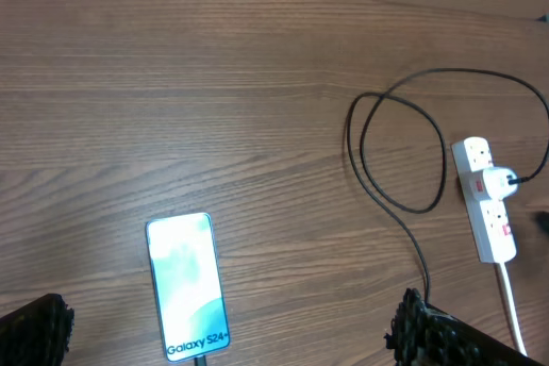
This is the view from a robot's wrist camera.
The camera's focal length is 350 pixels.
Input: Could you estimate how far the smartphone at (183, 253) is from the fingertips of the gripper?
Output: ~0.316 meters
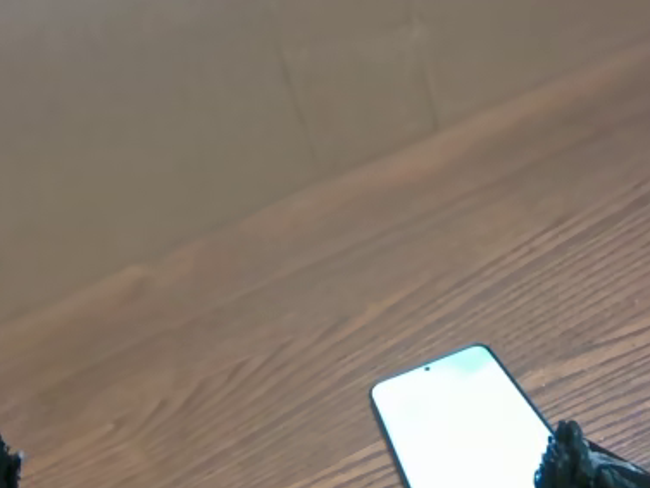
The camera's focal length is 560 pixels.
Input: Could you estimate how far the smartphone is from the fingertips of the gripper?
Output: ~0.227 meters
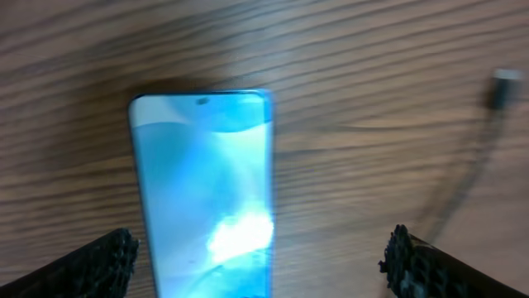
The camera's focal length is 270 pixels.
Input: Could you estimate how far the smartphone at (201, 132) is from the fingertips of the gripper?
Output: ~0.074 meters
